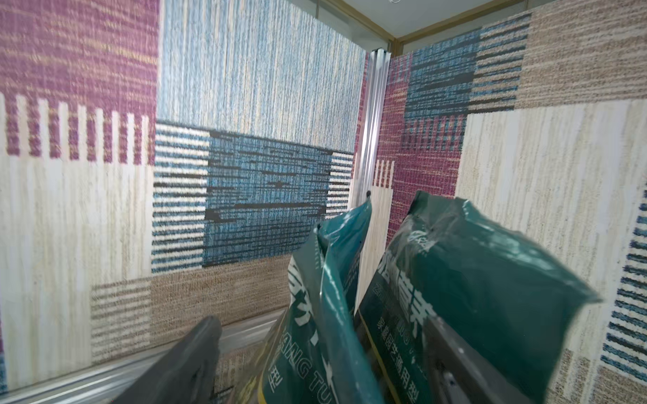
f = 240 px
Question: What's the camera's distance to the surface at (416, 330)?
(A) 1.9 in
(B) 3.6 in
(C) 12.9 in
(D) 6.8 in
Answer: D

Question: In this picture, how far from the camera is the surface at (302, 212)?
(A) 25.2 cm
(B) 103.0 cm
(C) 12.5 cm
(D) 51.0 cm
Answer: D

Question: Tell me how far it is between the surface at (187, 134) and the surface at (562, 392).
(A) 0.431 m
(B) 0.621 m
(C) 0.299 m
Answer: B

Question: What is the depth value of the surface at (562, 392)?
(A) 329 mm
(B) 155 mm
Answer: A

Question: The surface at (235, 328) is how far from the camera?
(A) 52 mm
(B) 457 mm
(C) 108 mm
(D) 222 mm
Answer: B

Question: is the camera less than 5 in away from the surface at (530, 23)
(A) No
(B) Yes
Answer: A

